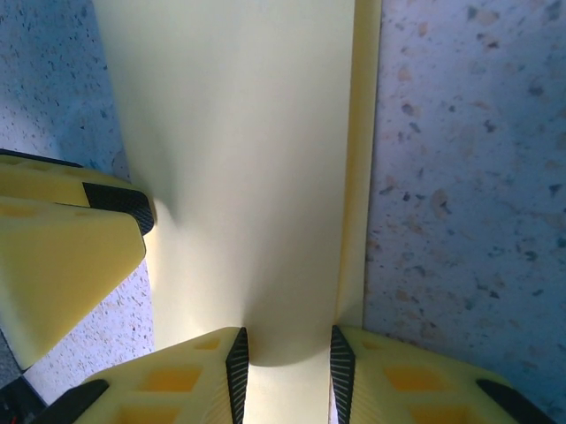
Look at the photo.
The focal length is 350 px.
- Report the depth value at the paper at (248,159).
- 94 millimeters
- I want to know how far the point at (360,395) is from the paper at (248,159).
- 62 millimeters
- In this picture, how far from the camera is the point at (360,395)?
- 61 millimeters
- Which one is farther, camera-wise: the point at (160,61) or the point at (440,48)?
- the point at (160,61)
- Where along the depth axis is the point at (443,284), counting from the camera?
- 73 millimeters
